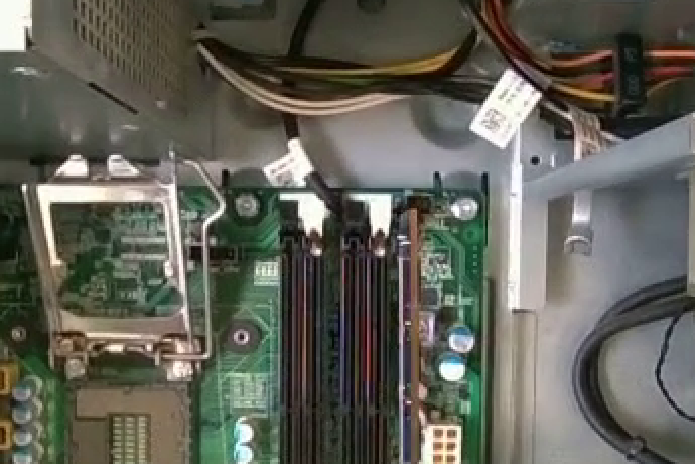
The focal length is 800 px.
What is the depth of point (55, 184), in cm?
23.9
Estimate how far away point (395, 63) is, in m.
0.271
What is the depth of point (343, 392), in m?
0.262
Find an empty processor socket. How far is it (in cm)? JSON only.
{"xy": [123, 444], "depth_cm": 26.8}
